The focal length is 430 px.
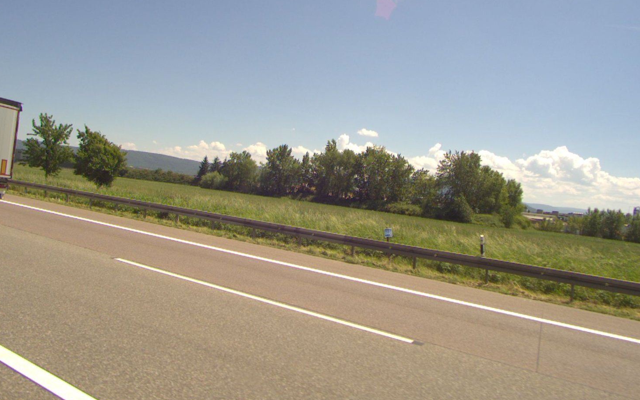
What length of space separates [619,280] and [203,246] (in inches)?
465

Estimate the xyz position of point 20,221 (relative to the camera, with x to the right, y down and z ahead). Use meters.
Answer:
(-8.63, 0.60, 11.79)

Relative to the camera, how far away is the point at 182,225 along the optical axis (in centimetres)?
1816

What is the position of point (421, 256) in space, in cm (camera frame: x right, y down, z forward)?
(293, 159, 1285)

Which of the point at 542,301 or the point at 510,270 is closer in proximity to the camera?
the point at 542,301

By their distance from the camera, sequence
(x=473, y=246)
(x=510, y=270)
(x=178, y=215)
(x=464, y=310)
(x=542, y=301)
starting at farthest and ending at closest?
(x=178, y=215), (x=473, y=246), (x=510, y=270), (x=542, y=301), (x=464, y=310)

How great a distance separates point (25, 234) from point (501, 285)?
1226cm

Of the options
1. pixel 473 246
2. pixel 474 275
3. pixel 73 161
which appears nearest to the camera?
pixel 474 275

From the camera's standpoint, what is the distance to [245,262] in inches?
408

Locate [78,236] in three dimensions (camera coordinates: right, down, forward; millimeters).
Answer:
(-6176, 892, 10585)

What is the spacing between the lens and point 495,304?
953 cm

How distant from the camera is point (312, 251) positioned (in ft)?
46.6

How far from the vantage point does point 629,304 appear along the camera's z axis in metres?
12.3

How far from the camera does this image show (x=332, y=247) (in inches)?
643

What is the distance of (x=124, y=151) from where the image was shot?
30.1 m

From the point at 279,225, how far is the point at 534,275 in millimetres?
9662

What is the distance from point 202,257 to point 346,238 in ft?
17.5

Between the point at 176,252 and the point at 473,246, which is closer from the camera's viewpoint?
the point at 176,252

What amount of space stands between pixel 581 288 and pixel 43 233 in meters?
14.7

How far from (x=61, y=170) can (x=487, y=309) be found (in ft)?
112

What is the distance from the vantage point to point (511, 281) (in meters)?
12.5

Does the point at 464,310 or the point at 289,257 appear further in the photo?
the point at 289,257

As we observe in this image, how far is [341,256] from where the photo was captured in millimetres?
14241
